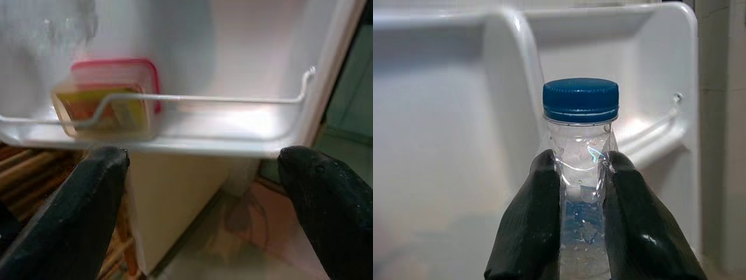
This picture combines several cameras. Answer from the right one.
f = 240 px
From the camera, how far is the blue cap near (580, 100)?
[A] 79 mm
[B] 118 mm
A
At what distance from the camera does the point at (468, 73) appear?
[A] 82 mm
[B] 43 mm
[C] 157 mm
C
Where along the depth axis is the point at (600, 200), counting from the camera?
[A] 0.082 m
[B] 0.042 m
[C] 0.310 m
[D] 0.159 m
A
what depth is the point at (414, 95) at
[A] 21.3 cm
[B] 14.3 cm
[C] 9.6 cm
B
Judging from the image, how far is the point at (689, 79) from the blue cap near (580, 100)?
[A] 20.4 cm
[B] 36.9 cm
A
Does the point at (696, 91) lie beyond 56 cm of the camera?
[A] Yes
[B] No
B
